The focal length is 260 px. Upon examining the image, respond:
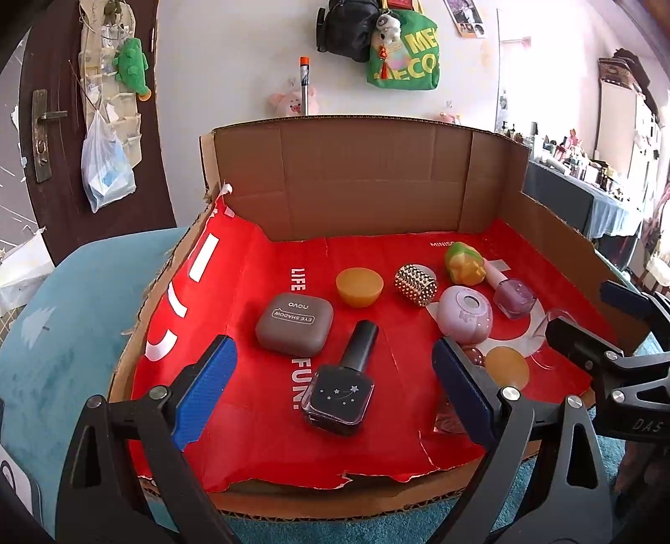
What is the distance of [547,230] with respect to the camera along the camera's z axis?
0.21 meters

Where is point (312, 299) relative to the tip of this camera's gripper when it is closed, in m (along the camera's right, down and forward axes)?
(-0.014, -0.011, 0.055)

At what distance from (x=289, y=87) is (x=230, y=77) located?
269 millimetres

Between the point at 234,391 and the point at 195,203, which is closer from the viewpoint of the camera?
the point at 234,391

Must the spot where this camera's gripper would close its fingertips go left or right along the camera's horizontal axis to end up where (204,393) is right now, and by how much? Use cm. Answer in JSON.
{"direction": "left", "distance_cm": 4.6}

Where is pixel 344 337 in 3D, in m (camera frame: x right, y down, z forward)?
(0.008, 0.050, 0.180)

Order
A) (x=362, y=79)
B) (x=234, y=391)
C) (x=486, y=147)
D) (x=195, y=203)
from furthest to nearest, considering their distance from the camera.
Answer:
(x=195, y=203) → (x=362, y=79) → (x=486, y=147) → (x=234, y=391)

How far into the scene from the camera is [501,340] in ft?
0.55

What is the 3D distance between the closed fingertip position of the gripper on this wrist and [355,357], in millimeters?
27

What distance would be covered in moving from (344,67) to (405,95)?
30.7 centimetres

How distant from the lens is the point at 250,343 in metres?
0.17

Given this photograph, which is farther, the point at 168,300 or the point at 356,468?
the point at 168,300

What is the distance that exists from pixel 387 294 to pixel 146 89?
108.4cm

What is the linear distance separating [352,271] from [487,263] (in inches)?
5.65

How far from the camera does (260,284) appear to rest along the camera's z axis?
217 mm

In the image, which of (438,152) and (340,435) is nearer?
(340,435)

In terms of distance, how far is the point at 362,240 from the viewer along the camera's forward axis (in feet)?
0.94

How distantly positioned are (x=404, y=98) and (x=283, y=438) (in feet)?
4.17

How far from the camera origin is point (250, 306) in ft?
0.63

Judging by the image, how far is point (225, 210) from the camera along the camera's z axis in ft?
0.81

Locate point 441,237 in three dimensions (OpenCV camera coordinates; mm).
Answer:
(134, -36, 297)

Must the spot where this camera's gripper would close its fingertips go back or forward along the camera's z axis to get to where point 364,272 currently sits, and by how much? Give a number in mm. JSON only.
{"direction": "forward", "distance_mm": 81}

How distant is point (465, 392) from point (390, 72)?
1.09 metres

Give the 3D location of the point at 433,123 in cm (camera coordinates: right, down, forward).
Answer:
(10.6, -15.1, 22.7)

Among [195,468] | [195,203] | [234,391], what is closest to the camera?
[195,468]

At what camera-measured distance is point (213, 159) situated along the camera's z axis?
0.22 m

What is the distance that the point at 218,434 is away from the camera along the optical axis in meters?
0.11
